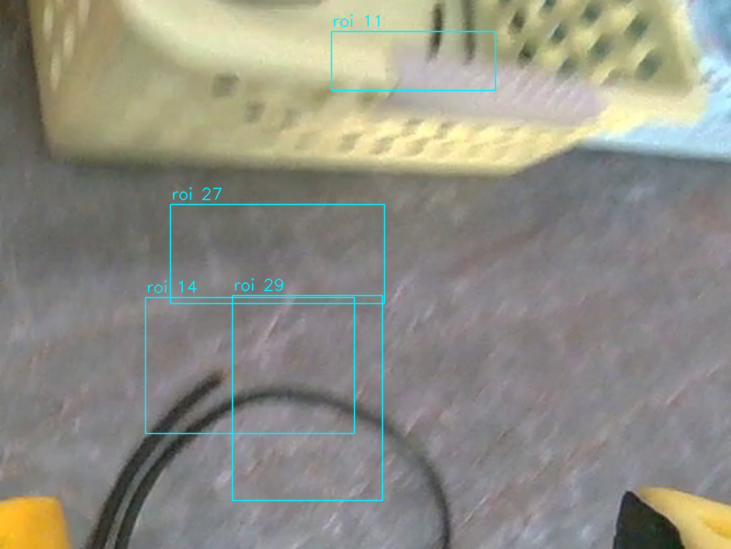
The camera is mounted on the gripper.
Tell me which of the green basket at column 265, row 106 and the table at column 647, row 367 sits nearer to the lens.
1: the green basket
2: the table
1
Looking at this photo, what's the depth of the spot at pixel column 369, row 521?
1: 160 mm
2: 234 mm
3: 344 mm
2
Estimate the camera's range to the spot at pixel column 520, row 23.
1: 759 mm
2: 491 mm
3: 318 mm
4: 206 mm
3
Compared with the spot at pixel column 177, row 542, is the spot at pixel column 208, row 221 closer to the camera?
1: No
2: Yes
1
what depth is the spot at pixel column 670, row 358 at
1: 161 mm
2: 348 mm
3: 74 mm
2
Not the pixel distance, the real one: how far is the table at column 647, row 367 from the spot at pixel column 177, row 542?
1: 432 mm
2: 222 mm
2
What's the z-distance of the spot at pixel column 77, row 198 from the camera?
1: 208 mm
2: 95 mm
1
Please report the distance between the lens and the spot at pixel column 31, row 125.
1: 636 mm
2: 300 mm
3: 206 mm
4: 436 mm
3
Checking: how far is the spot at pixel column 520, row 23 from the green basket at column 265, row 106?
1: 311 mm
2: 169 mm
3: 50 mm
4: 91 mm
2
